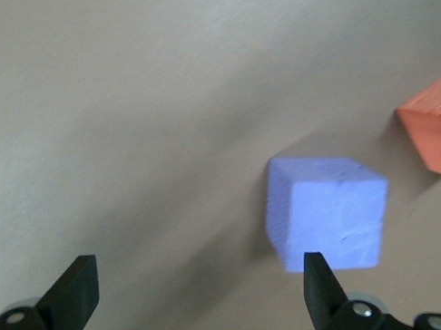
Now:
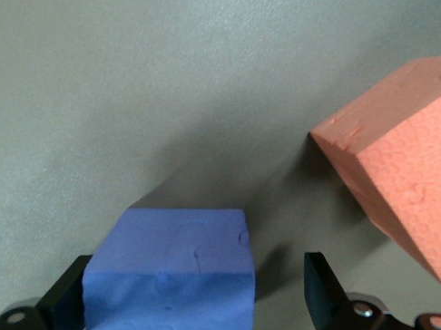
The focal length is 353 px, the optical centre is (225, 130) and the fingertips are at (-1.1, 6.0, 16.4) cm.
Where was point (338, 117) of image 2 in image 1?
[419, 99]
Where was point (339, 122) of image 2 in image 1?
[423, 102]
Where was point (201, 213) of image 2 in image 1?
[323, 159]
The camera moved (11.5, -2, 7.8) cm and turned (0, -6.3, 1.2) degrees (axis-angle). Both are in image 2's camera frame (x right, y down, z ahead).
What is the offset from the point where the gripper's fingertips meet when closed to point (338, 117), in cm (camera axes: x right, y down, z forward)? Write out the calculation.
Match in image 1: (419, 99)
Lens distortion: small
Without the rotation = (419, 99) rotated by (0, 6.3, -1.2) degrees = (472, 92)
Shift in x = 472 − 338 = 134 px
Pixels from centre = 472 − 225 = 247 px
Depth = (focal length × move right − pixels from centre × move ahead) ÷ shift = (353 × 11.5 − 247 × 7.8) ÷ 134 = (4059.5 − 1926.6) ÷ 134 = 2132.9 ÷ 134 = 15.9 cm
Right of the camera = (x − centre x) × depth ÷ focal length = (338 − 225) × 15.9 ÷ 353 = 5.1 cm
Down from the camera = (y − centre y) × depth ÷ focal length = (117 − 130) × 15.9 ÷ 353 = -0.6 cm
From the fingertips = (right, down, depth) − fingertips = (5.1, -0.6, 15.9) − (-1.1, 6.0, 16.4) = (6.2, -6.6, -0.5) cm
Between the fingers? no
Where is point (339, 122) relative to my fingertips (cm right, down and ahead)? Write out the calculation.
Match in image 1: (423, 102)
Lens distortion: small
Without the rotation = (423, 102) rotated by (0, 6.3, -1.2) degrees = (477, 95)
Shift in x = 477 − 339 = 138 px
Pixels from centre = 477 − 225 = 252 px
Depth = (focal length × move right − pixels from centre × move ahead) ÷ shift = (353 × 11.5 − 252 × 7.8) ÷ 138 = (4059.5 − 1965.6) ÷ 138 = 2093.9 ÷ 138 = 15.2 cm
Right of the camera = (x − centre x) × depth ÷ focal length = (339 − 225) × 15.2 ÷ 353 = 4.9 cm
Down from the camera = (y − centre y) × depth ÷ focal length = (122 − 130) × 15.2 ÷ 353 = -0.3 cm
From the fingertips = (right, down, depth) − fingertips = (4.9, -0.3, 15.2) − (-1.1, 6.0, 16.4) = (6.0, -6.3, -1.2) cm
Between the fingers? no
